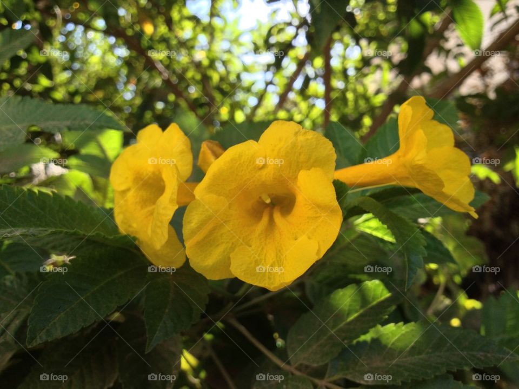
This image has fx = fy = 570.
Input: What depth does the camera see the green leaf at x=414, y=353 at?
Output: The estimated depth of the green leaf at x=414, y=353 from the camera is 15.1cm.
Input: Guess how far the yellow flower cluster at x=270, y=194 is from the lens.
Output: The camera sees the yellow flower cluster at x=270, y=194 at a depth of 15.5cm.
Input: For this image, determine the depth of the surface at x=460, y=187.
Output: The picture puts the surface at x=460, y=187 at a depth of 15.5cm.
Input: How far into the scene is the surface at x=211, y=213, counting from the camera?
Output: Looking through the camera, the surface at x=211, y=213 is about 14.0cm away.
